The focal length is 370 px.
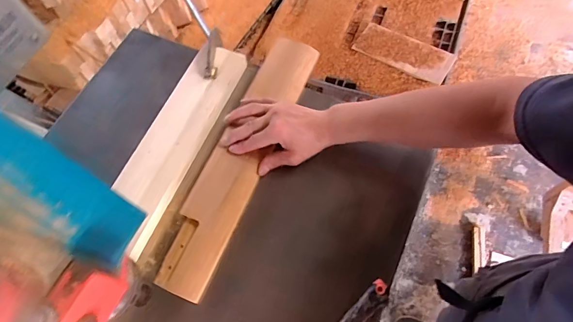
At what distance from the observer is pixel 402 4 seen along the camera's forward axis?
1.720m

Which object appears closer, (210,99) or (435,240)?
(210,99)

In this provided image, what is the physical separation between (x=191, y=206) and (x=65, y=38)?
0.875 m

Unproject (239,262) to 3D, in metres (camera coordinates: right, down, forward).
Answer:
(-0.065, 0.142, 0.516)

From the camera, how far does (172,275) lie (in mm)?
499

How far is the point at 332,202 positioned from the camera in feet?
1.803

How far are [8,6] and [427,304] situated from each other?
1.396m

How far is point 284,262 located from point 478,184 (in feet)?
4.024

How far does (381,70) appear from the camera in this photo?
153.1 centimetres

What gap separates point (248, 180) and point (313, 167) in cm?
10.0

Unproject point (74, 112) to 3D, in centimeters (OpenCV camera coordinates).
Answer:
(-38.9, -8.8, 67.6)

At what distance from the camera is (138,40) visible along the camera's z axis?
726mm

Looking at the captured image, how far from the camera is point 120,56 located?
71.5 cm

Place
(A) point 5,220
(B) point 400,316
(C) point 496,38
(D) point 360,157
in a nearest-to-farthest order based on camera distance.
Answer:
(A) point 5,220, (D) point 360,157, (B) point 400,316, (C) point 496,38

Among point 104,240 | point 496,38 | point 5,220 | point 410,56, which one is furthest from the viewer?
point 496,38

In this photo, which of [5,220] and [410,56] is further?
[410,56]

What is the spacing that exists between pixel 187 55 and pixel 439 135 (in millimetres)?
464

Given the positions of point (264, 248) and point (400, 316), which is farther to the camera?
point (400, 316)

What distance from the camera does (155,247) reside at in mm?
528

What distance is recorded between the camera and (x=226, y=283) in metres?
0.502

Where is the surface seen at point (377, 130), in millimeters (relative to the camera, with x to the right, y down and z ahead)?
(127, -43, 515)

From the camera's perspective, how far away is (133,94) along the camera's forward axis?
65.6cm

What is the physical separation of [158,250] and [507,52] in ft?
6.024
